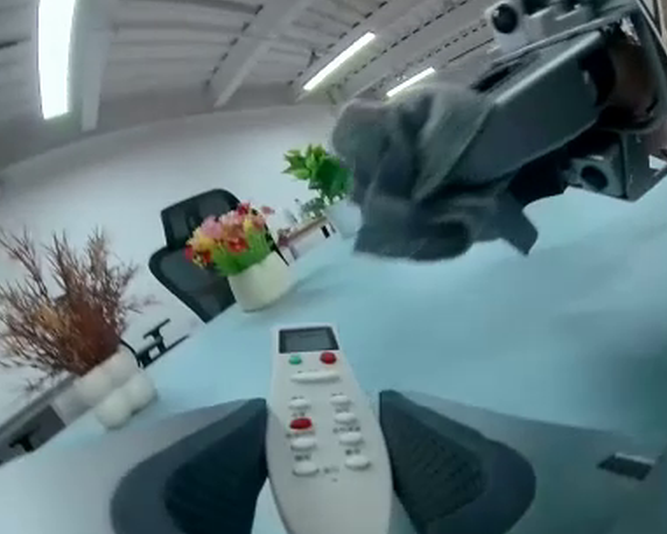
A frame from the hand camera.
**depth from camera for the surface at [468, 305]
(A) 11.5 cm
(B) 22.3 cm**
B

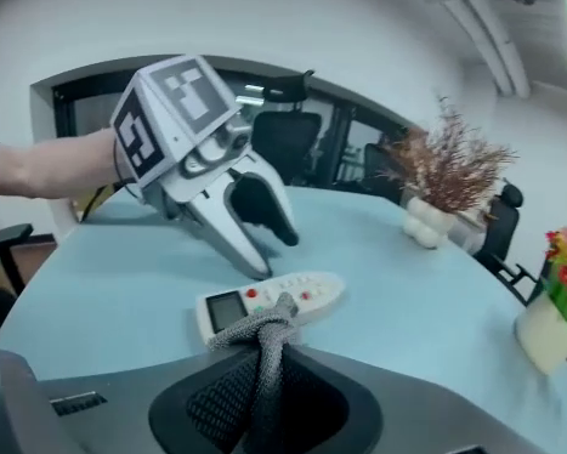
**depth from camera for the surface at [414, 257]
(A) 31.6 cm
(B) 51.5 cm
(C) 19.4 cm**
A

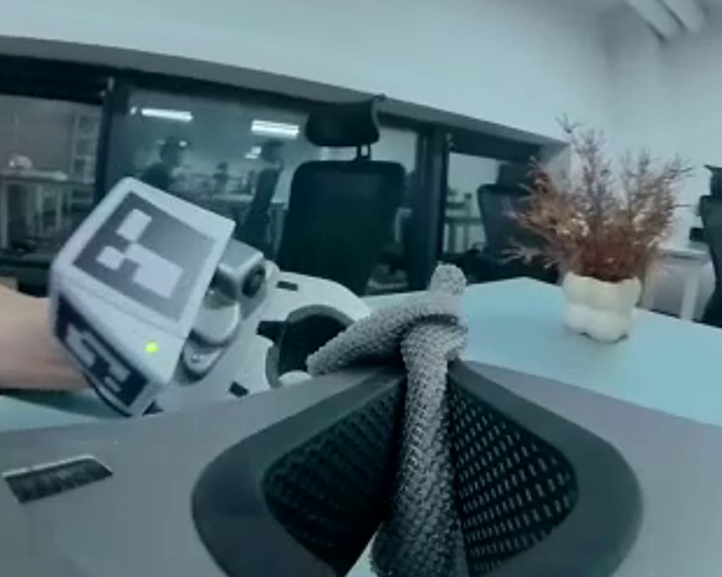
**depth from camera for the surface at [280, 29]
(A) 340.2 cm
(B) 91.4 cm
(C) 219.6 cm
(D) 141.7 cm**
D

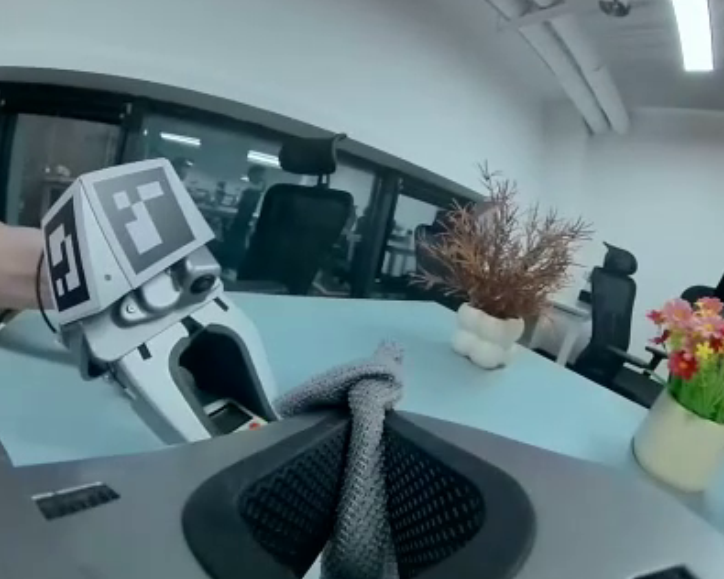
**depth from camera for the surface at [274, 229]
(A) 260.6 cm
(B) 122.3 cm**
B

